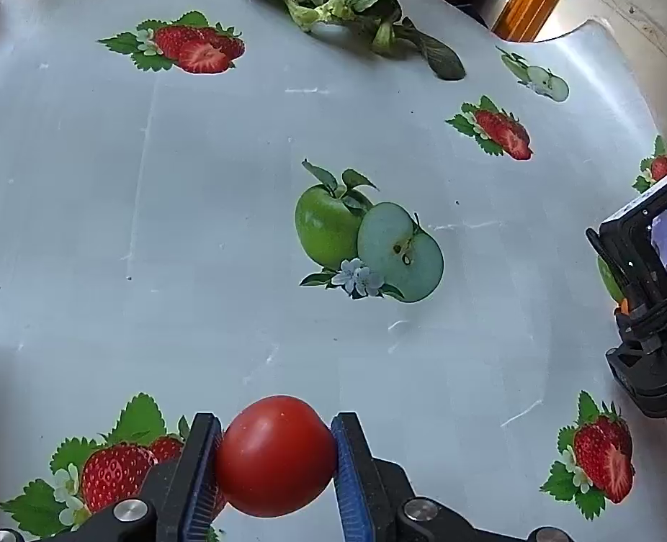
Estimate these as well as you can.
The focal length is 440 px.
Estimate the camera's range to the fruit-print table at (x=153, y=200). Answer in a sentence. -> Along the camera's viewing axis, the fruit-print table at (x=153, y=200) is 20.8 cm out.
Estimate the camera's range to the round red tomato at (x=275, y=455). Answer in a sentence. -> Along the camera's viewing axis, the round red tomato at (x=275, y=455) is 9.9 cm out.
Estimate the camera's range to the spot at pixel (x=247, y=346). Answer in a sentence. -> Along the camera's viewing axis, the spot at pixel (x=247, y=346) is 19.4 cm out.
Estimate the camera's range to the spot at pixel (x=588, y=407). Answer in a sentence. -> Along the camera's viewing axis, the spot at pixel (x=588, y=407) is 23.7 cm out.
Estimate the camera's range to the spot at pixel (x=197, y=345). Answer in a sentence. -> Along the camera's viewing axis, the spot at pixel (x=197, y=345) is 18.6 cm out.
